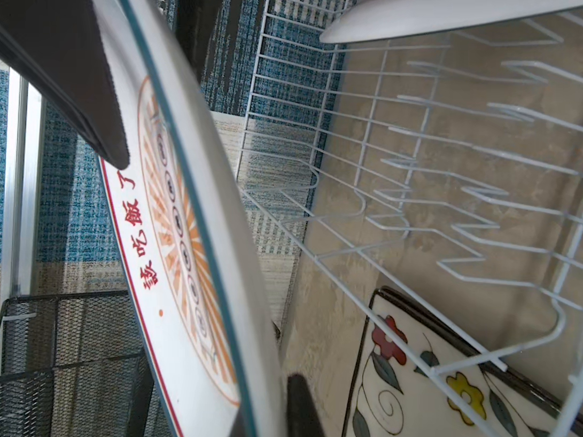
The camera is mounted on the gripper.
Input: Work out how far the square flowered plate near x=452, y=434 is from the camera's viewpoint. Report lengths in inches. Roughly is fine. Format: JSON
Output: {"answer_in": 12}
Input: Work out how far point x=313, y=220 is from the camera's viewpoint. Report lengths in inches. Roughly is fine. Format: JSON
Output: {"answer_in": 22}
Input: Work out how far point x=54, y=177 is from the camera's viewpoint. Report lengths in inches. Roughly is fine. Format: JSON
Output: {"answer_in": 17}
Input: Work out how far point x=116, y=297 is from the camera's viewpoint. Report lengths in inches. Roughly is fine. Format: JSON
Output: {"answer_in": 20}
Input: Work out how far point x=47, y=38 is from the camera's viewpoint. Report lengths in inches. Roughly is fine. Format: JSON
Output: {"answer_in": 3}
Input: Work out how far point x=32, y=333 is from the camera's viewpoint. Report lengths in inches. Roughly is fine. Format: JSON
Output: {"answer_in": 17}
